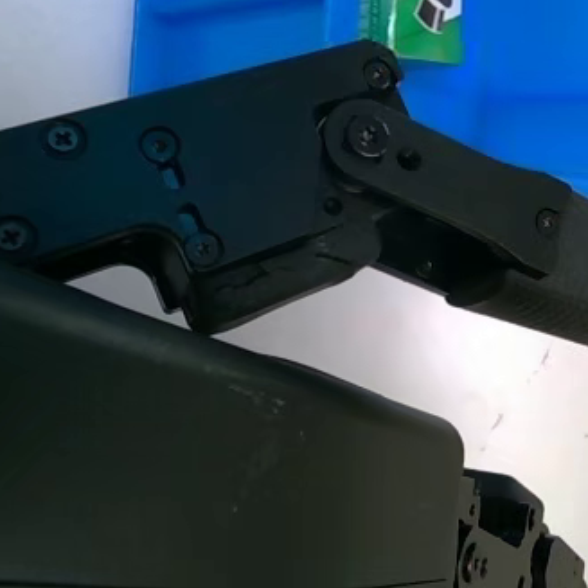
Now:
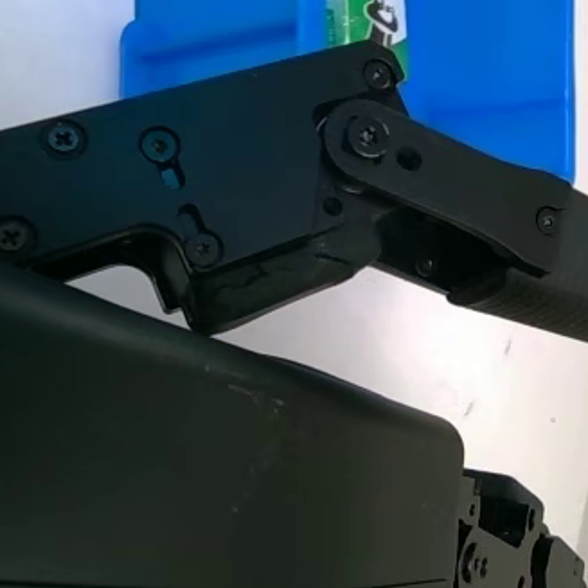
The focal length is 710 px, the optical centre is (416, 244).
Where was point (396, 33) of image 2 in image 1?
[450, 9]
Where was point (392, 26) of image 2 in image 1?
[446, 0]
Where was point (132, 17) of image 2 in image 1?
out of view
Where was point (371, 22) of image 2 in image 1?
out of view
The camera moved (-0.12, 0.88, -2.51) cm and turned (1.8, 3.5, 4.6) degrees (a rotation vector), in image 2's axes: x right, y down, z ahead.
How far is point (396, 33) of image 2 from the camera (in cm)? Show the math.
Match in image 1: (450, 9)
Lens distortion: small
With the camera's turn undone = (450, 9) rotated by (-1.8, -3.5, -4.6) degrees = (389, 33)
Parallax in x = 389 − 396 = -7 px, too small to triangulate
Depth by eye ≈ 24.4 cm
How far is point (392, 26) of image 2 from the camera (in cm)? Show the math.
Match in image 1: (446, 0)
Lens distortion: small
With the camera's turn undone = (446, 0) rotated by (-1.8, -3.5, -4.6) degrees = (384, 25)
Parallax in x = 384 − 392 = -8 px, too small to triangulate
Depth by eye ≈ 24.3 cm
